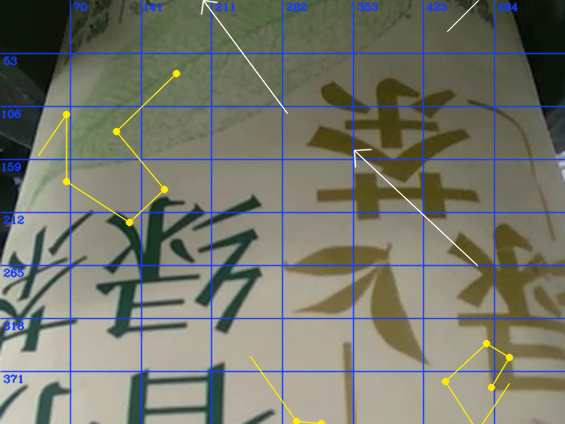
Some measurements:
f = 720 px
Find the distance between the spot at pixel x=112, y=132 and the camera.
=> About 2.8 inches
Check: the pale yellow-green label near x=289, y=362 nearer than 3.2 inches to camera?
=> Yep
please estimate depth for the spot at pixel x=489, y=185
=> About 2.5 inches
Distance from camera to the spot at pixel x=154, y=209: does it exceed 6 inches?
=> Nope
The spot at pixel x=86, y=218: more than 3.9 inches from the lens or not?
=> Nope
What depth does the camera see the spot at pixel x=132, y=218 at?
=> About 2.5 inches
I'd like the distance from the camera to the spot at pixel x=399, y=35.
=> About 2.8 inches
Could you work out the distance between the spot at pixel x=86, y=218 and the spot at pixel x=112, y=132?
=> About 0.4 inches
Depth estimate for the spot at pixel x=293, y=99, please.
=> About 2.6 inches
